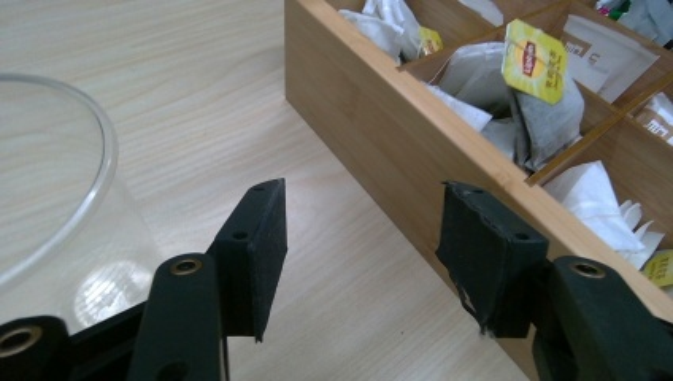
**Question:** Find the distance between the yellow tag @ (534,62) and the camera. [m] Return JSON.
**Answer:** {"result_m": 0.139}

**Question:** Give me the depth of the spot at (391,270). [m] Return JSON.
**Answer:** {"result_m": 0.179}

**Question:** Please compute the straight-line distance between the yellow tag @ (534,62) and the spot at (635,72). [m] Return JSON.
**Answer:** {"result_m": 0.103}

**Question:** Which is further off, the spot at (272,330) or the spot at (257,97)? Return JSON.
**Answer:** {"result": "spot at (257,97)"}

